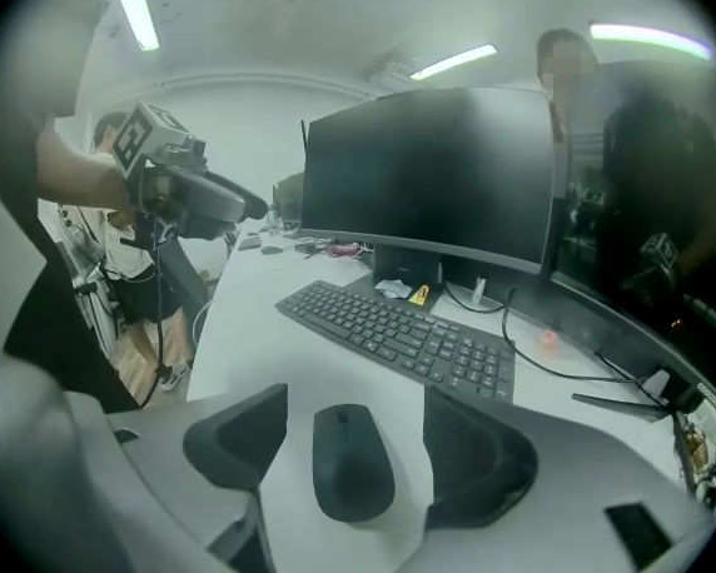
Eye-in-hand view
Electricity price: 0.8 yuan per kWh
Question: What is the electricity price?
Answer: 0.8 yuan per kWh

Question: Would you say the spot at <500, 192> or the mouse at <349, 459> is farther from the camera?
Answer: the spot at <500, 192>

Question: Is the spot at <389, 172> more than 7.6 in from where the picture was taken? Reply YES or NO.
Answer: YES

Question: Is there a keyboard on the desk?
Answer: Yes, there is a dark keyboard on the desk.

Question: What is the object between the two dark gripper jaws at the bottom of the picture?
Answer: It is a black computer mouse.

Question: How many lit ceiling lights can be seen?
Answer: Three lit ceiling lights can be seen.

